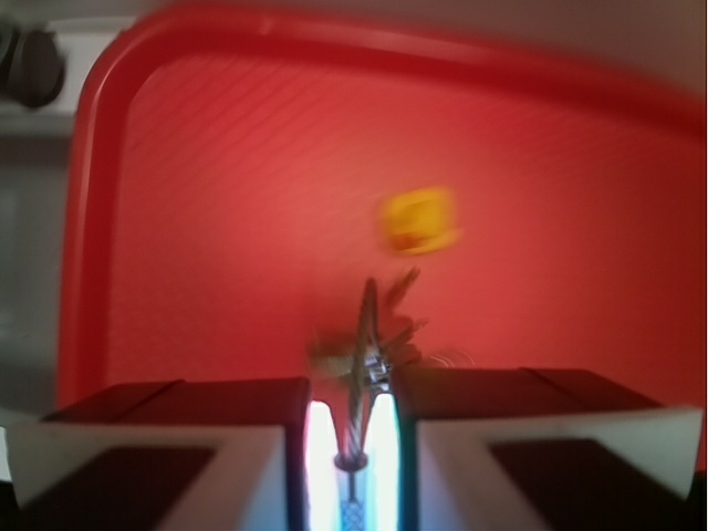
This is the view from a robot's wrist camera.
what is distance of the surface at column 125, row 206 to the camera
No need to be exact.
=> Roughly 18 cm from the viewpoint.
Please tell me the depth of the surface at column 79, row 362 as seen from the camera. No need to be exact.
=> 18 cm or so.
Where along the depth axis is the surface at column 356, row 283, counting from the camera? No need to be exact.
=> Around 19 cm.
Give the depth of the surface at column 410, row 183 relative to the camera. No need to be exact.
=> It's roughly 19 cm from the lens.
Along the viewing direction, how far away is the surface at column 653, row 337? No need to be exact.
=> The depth is 20 cm.
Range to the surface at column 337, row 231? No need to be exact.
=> I'd estimate 19 cm.
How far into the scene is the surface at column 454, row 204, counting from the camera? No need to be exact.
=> Estimated at 19 cm.
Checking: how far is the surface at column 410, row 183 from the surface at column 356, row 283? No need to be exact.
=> Around 6 cm, point to point.
